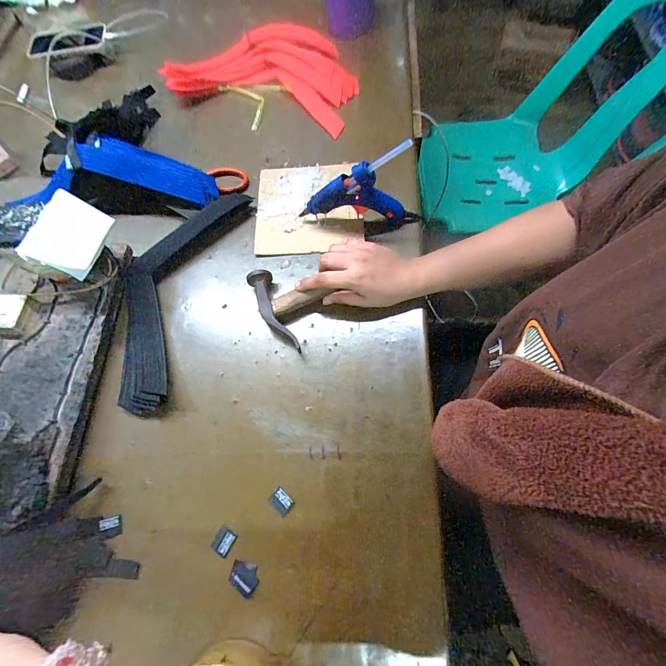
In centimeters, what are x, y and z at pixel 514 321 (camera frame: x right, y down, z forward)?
(18.0, -1.2, 32.8)

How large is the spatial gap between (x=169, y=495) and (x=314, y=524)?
162mm

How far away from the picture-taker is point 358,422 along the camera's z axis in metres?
0.381

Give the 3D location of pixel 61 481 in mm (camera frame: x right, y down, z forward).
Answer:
(-288, 158, 350)

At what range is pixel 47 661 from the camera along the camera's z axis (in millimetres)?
221

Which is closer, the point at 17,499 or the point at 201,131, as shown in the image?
the point at 17,499

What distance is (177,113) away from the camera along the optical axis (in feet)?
1.862

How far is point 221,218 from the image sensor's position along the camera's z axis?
485 millimetres

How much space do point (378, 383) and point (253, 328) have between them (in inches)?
6.92

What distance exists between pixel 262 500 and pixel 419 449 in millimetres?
179

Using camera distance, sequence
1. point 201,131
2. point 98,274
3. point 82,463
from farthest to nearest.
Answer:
1. point 201,131
2. point 98,274
3. point 82,463

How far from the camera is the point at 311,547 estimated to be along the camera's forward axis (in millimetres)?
339

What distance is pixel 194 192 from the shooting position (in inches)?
18.98

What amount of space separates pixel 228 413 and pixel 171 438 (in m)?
0.069

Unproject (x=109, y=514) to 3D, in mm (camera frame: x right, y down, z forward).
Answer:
(-242, 196, 356)

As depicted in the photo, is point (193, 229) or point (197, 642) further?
point (193, 229)

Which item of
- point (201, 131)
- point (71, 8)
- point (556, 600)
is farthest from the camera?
point (71, 8)

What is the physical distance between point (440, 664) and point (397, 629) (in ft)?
0.135

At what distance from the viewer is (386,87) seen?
0.833 m

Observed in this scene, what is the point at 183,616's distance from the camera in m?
0.325

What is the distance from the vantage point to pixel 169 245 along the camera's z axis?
47.0 cm

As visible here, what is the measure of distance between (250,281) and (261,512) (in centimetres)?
27.4

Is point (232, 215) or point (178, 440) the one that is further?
point (232, 215)
